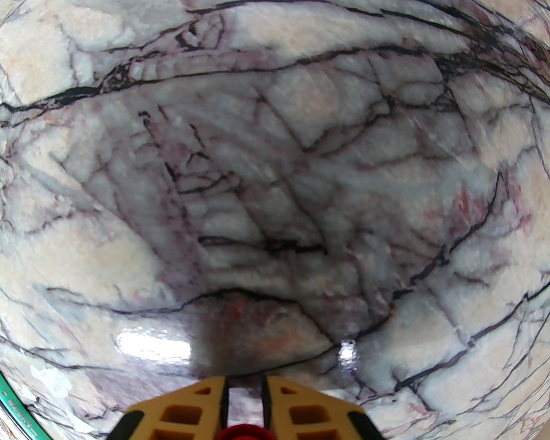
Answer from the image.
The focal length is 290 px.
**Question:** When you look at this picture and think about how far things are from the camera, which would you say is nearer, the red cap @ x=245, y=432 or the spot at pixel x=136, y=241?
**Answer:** The red cap @ x=245, y=432.

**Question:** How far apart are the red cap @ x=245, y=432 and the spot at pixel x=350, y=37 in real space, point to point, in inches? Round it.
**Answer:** Approximately 5 in.

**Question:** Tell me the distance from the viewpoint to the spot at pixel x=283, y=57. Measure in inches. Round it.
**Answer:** Approximately 3 in.

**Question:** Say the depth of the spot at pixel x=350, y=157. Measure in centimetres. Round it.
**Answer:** Approximately 8 cm.

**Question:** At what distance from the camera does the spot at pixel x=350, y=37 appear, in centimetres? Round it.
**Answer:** Approximately 7 cm.

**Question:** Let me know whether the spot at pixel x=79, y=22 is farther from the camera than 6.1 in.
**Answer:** No.

